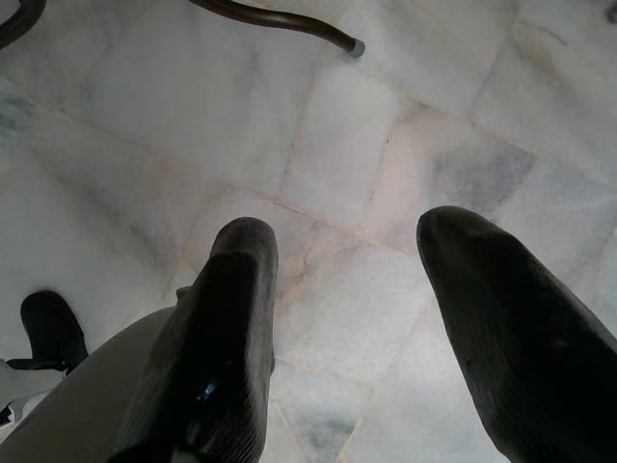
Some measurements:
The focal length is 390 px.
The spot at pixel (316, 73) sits 66.2 cm from the camera.
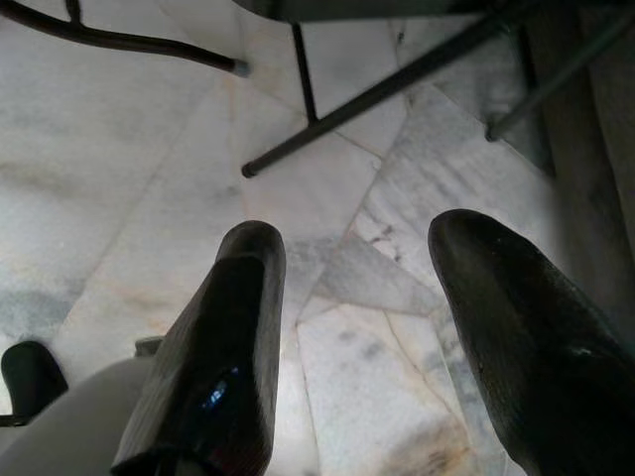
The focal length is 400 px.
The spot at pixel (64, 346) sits 60.9 cm from the camera.
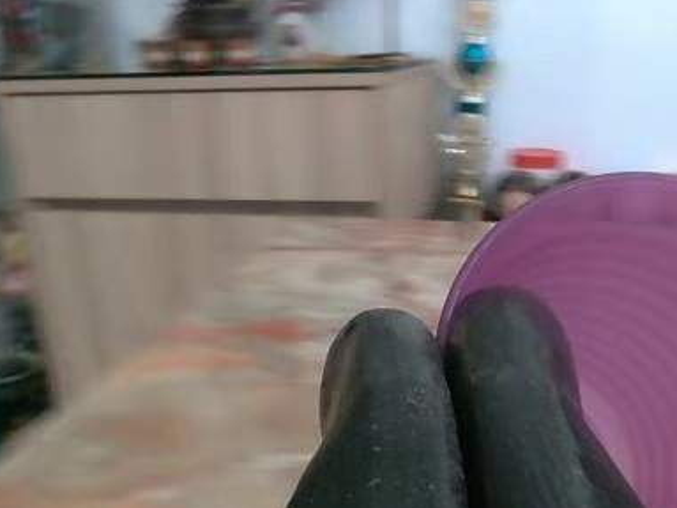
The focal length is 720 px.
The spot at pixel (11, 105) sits 108.7 cm from the camera.
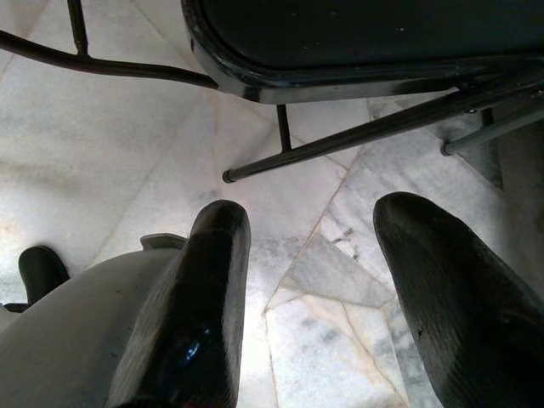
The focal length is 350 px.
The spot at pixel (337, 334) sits 65.3 cm from the camera.
